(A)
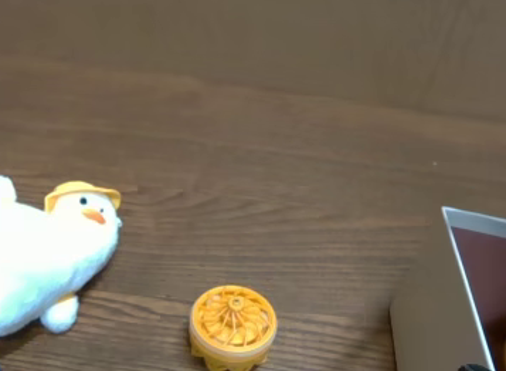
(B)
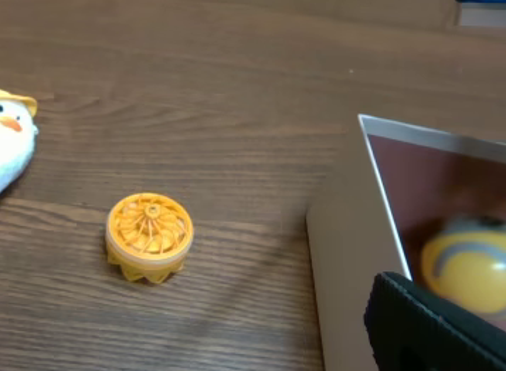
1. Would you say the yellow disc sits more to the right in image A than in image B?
Yes
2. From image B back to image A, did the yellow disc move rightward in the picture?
Yes
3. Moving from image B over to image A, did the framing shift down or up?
Up
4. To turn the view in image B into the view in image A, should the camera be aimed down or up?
Up
